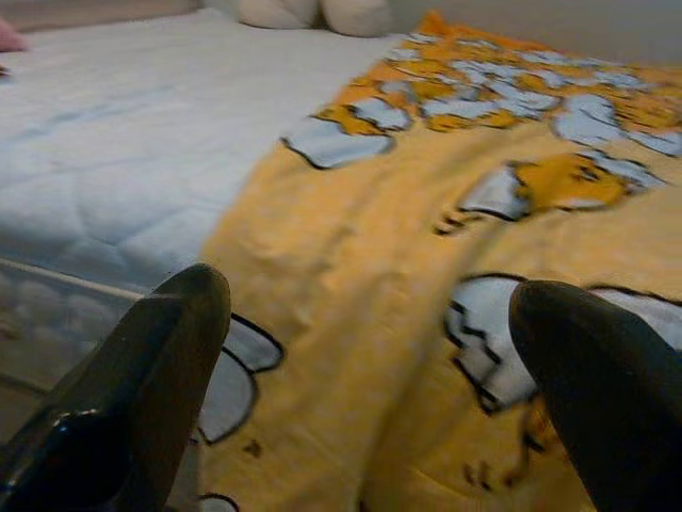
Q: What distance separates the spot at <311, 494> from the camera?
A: Somewhere near 38.9 cm.
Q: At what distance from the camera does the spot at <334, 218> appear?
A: I'd say 39.6 cm.
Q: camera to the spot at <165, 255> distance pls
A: Approximately 41.6 cm.
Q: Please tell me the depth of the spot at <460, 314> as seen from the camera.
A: The camera is 34.4 cm from the spot at <460, 314>.
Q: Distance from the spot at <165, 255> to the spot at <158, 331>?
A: approx 37.5 cm
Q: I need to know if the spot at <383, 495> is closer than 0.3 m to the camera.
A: Nope.
